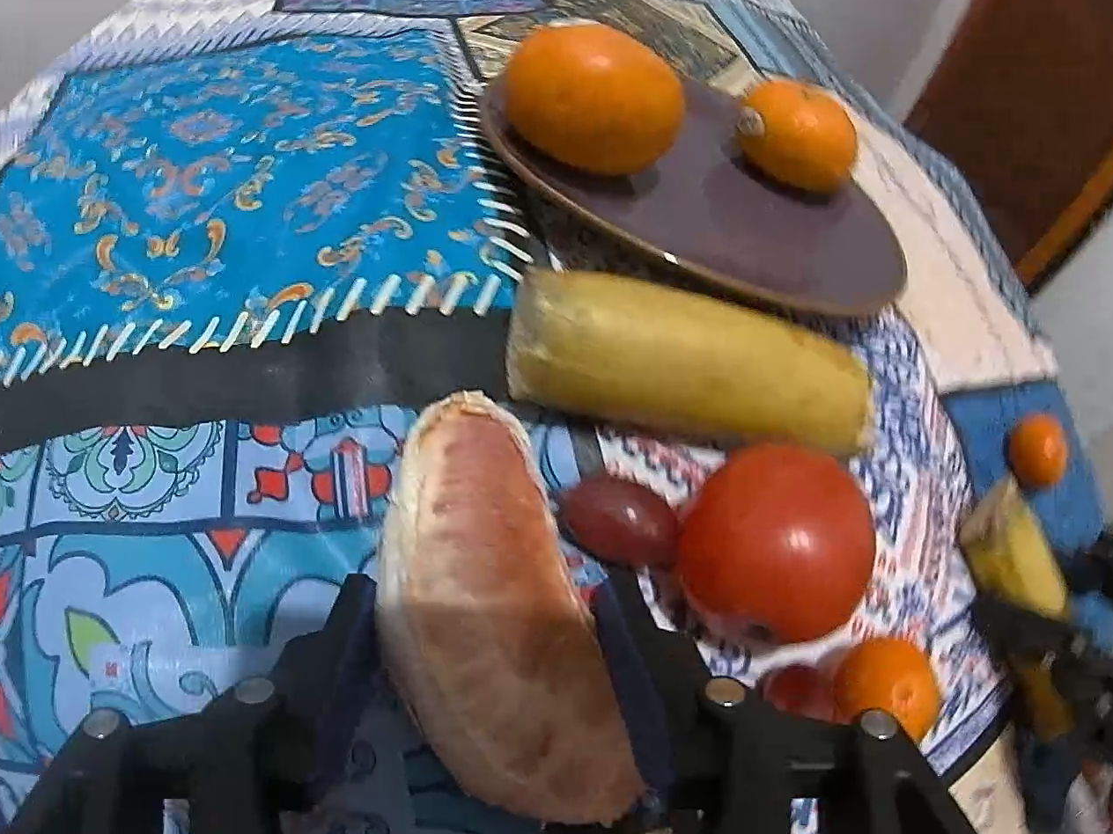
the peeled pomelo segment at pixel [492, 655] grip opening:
0.042 metres
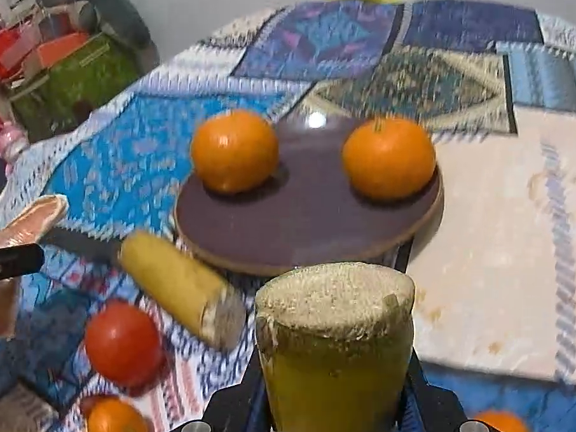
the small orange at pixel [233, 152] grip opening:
0.066 metres
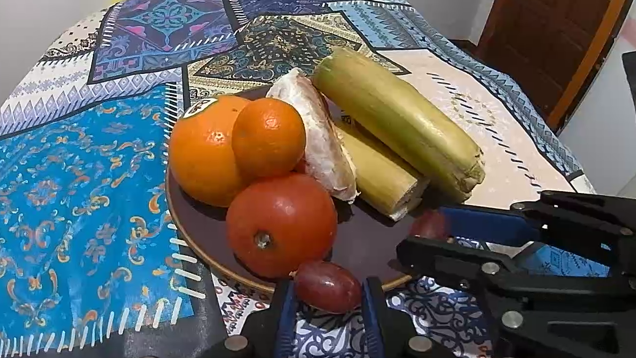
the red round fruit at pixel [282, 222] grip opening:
0.048 metres
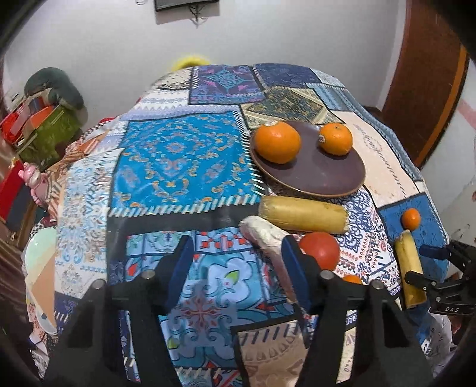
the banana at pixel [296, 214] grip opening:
0.036 metres
